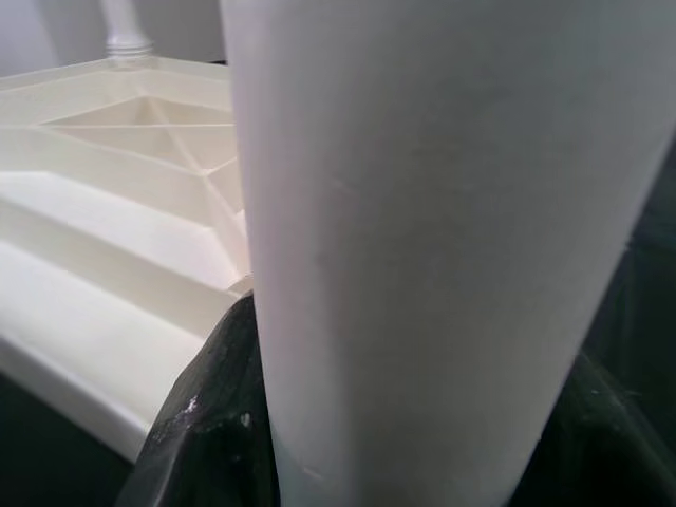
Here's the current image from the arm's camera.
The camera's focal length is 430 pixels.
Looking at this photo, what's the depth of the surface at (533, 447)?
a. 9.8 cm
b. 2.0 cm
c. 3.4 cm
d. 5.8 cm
d.
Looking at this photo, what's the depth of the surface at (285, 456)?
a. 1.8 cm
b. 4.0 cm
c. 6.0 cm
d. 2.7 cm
c.
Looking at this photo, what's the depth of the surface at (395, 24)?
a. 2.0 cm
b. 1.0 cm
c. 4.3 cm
c.
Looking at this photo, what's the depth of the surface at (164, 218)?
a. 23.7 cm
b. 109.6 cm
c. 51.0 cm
a.
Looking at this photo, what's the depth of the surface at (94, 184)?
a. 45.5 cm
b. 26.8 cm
b.
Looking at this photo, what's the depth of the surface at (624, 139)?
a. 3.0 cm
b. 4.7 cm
b.
